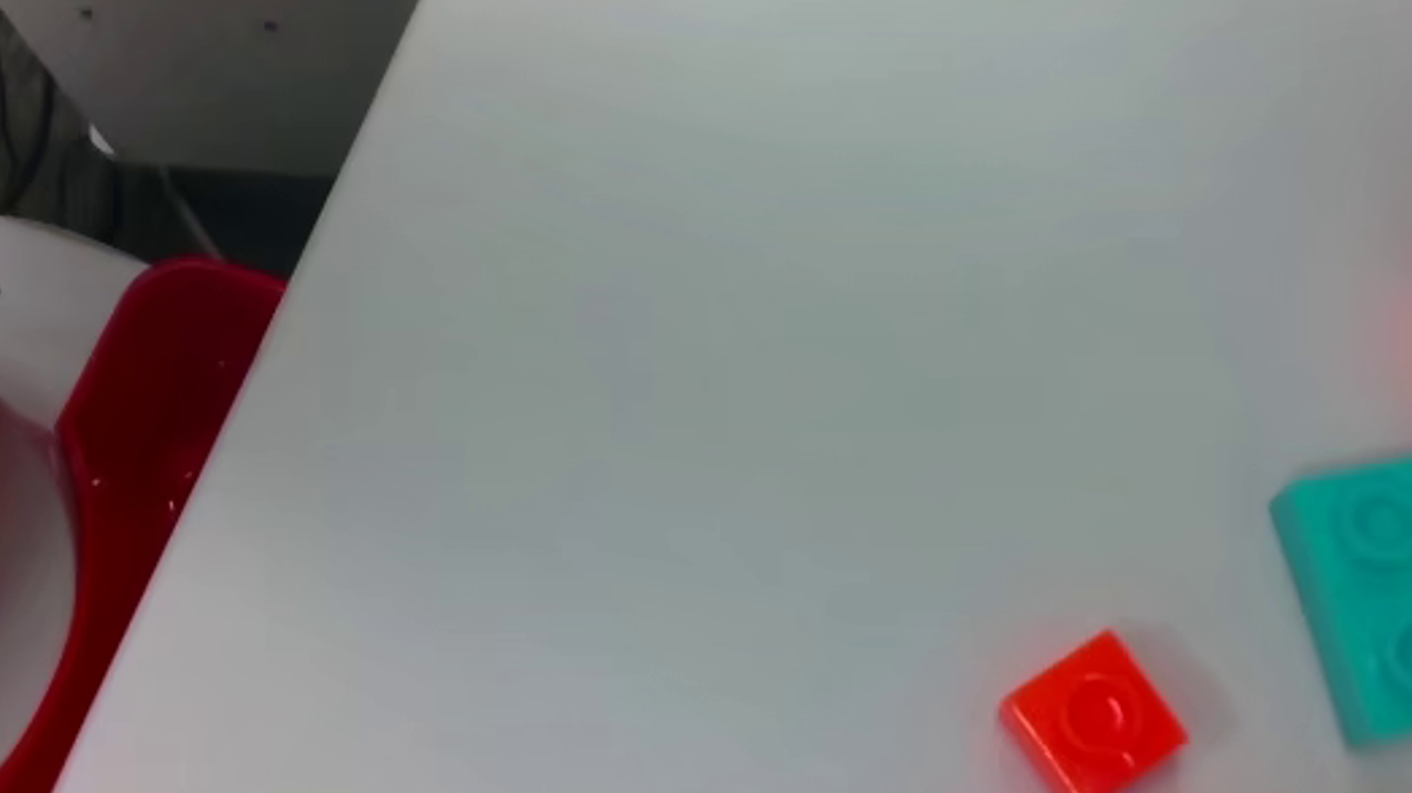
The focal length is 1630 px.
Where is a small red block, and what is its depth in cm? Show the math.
Location: (1092, 721)
Edge pixels: (1035, 763), (1148, 684)
Size in pixels = sqrt((1148 - 1035)^2 + (763 - 684)^2) = 138 px
Actual size ≈ 1.5 cm
Depth = focal length * actual size / size in pixels = 1630 * 1.5 / 138 = 17.7 cm
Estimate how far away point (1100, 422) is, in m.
0.202
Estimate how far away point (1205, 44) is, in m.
0.219
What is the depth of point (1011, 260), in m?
0.209
